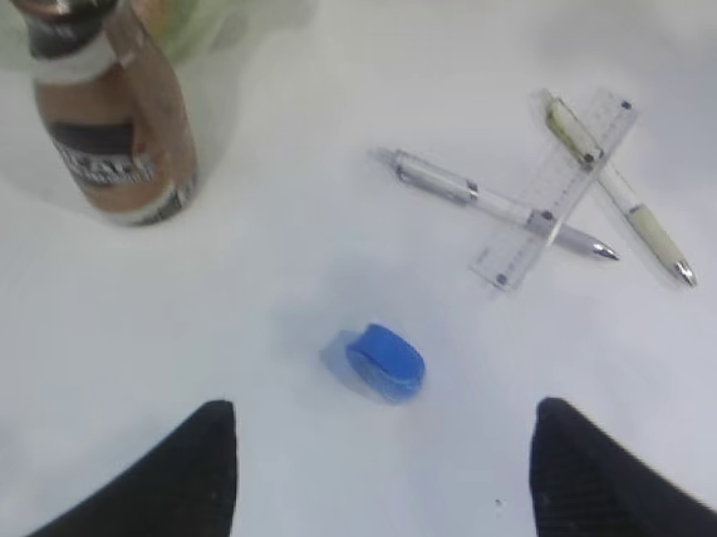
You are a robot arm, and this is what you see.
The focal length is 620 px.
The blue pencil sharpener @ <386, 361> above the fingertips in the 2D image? yes
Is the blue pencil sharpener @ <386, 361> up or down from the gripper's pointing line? down
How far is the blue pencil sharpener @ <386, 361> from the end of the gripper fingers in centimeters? 15.3
